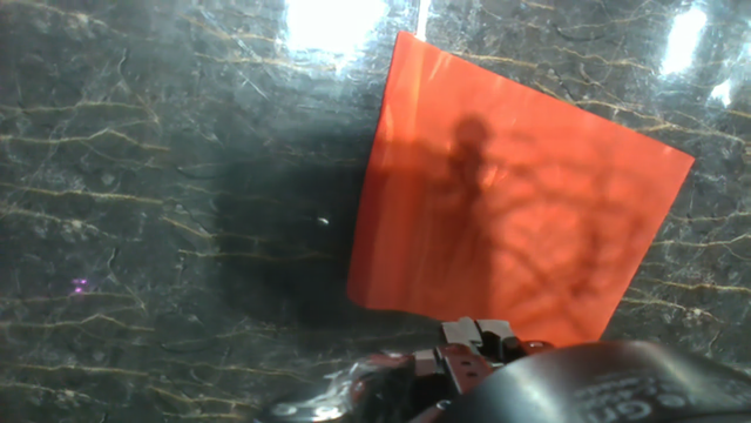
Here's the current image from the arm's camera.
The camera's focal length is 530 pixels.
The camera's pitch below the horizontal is 73 deg.
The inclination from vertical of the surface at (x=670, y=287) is 90 deg.
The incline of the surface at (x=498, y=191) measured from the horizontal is 0 deg.
